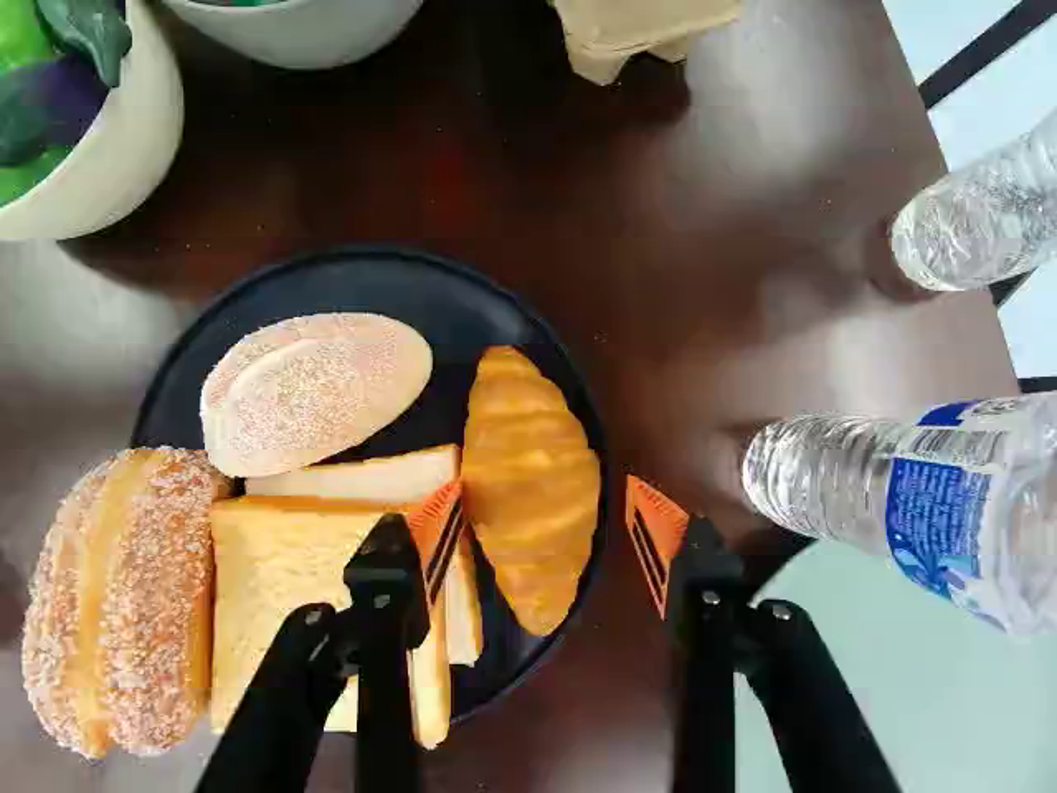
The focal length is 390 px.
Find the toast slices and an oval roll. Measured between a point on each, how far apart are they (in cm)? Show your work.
Toast slices: at (296, 562), depth ≈ 18.0 cm
Oval roll: at (312, 390), depth ≈ 16.8 cm
Difference in the image plane ≈ 8.0 cm
Depth difference = 18.0 - 16.8 = 1.2 cm
Distance = √(difference in the image plane² + depth difference²) = √(8.0² + 1.2²) = 8.1 cm
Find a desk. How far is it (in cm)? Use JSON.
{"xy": [744, 215], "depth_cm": 22.8}
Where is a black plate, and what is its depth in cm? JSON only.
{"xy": [372, 265], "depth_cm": 21.2}
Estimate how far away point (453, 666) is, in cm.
21.1
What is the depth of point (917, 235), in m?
0.211
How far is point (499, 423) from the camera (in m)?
0.183
